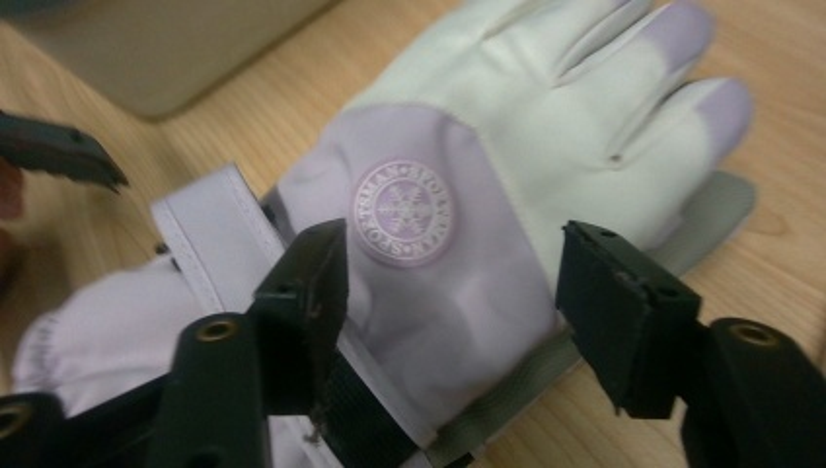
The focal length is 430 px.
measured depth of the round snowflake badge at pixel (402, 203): 11.5 centimetres
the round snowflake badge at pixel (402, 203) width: 2.7 centimetres
